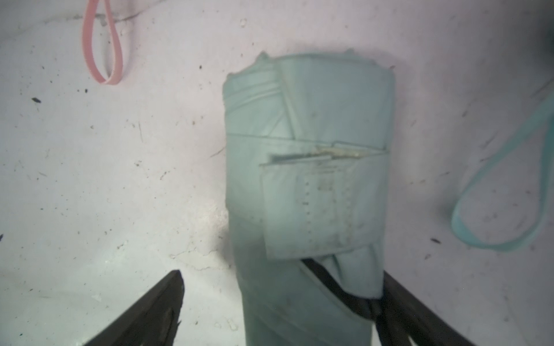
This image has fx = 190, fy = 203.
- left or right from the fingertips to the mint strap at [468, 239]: Right.
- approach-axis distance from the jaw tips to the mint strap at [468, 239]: 0.3 in.
